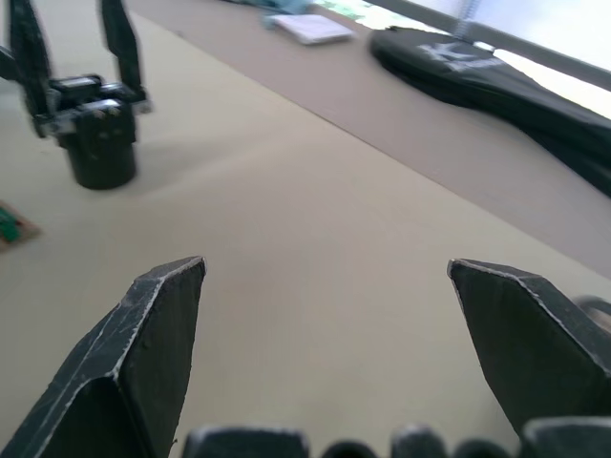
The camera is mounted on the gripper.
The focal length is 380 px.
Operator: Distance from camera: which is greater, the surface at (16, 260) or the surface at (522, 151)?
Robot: the surface at (522, 151)
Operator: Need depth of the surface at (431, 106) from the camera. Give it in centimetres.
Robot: 49.1 centimeters
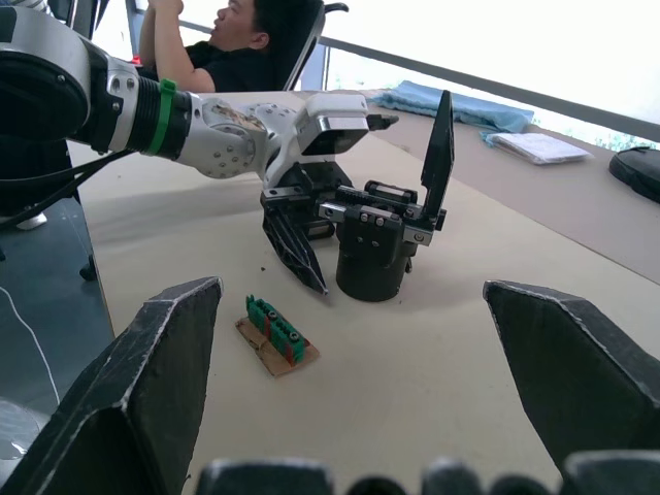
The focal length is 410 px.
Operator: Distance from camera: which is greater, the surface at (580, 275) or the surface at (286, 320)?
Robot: the surface at (580, 275)
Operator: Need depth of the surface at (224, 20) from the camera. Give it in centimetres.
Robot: 116.2 centimeters
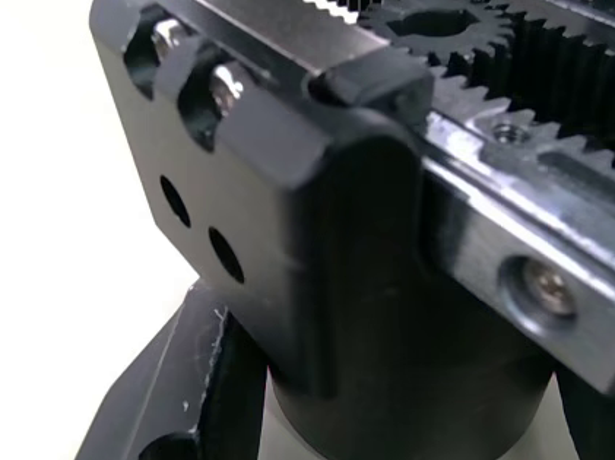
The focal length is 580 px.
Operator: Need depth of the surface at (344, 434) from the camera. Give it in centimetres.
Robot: 7.7 centimeters
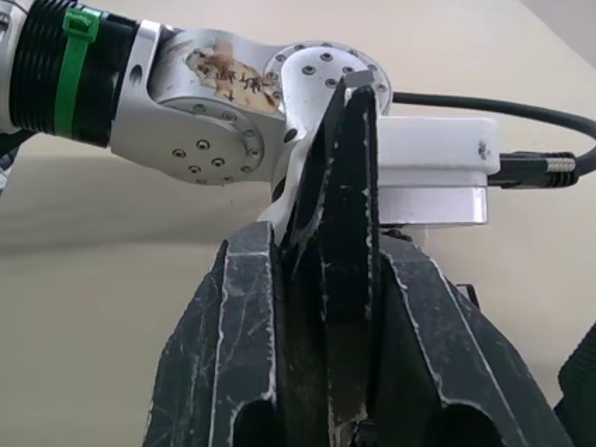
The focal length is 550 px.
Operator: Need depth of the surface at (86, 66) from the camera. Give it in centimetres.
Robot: 20.3 centimeters
